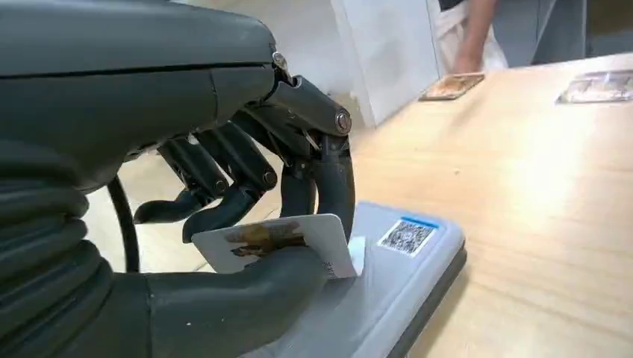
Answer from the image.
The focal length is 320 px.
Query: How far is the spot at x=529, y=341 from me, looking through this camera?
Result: 13 cm
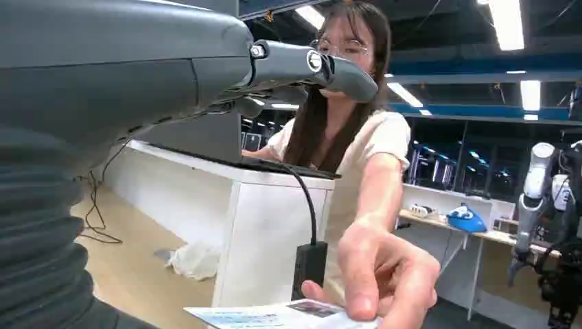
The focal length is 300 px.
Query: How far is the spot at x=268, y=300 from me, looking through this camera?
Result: 43 cm
